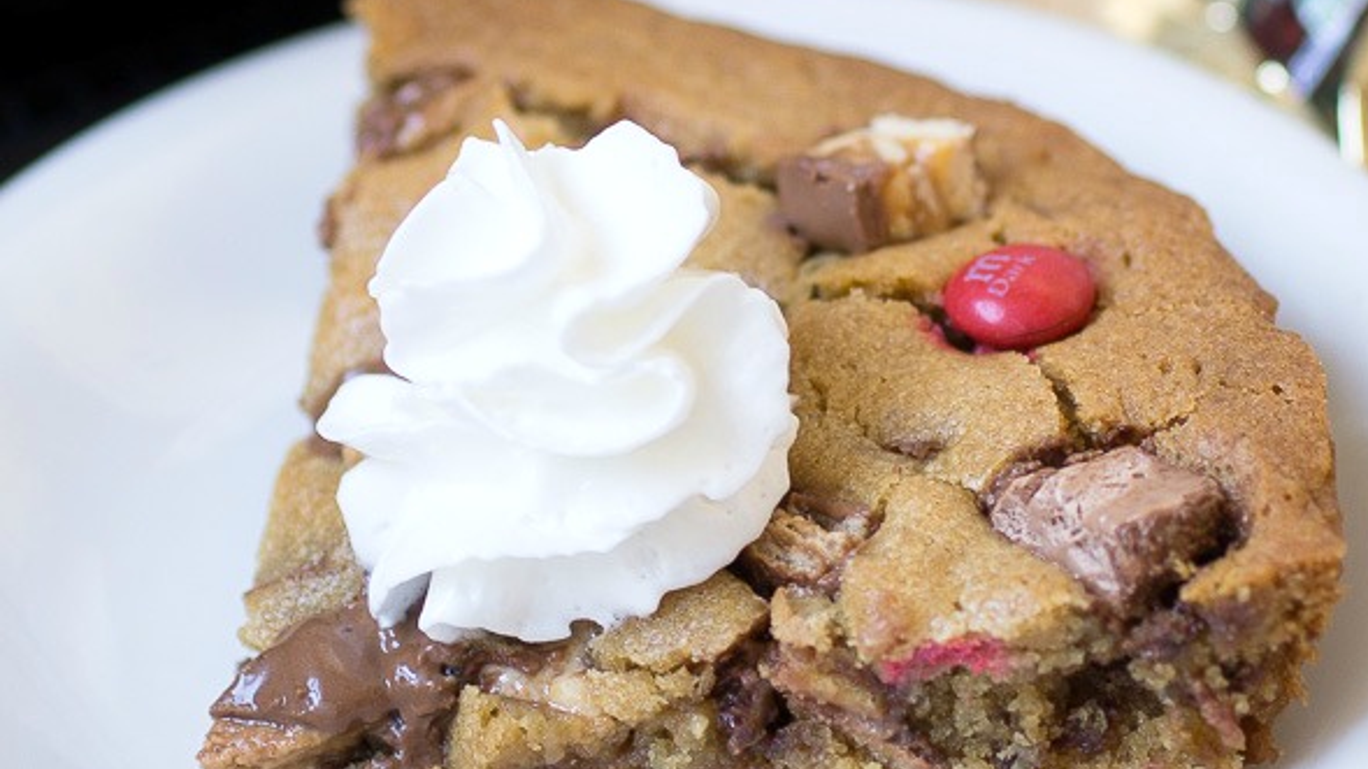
Does the swirled whipped cream seen at 560,396 measure less than 6.3 centimetres from side to side? Yes
Camera distance of the chocolate piece in cookie seen at 1116,521? 30.7 centimetres
Let me check the distance from the cookie slice seen at 916,523 to the chocolate piece in cookie seen at 1116,521. 1.7 centimetres
How long is the red m&m candy seen at 1020,296, measured along its longest visible side? 1.3 centimetres
Quick question, how long is the chocolate piece in cookie seen at 1116,521? 1.9 centimetres
What is the distance between the chocolate chunk seen at 363,726 and the red m&m candy seen at 1020,296, measured point to point? 6.7 centimetres
